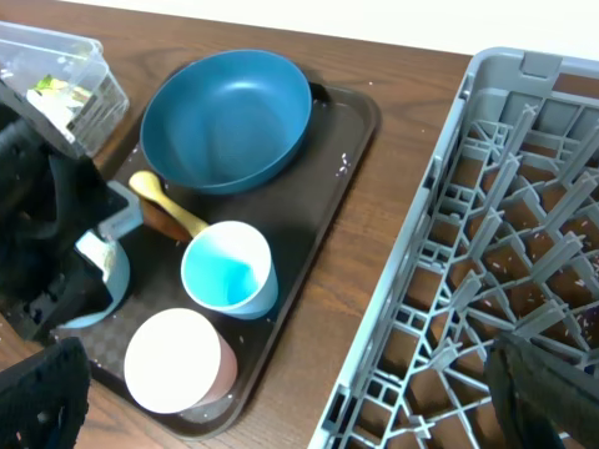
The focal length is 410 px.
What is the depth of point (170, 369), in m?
0.307
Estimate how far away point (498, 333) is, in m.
0.335
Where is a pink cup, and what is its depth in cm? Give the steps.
Pixel: (179, 354)
Edge pixels: (161, 311), (193, 406)
Apparent size = √((193 − 161)² + (406 − 311)²) = 100 px
Real size ≈ 7.7 cm
Depth = focal length × real size / apparent size = 410 × 7.7 / 100 = 31.6 cm
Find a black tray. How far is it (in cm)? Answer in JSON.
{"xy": [290, 207], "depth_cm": 44.3}
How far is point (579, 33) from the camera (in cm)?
41.5
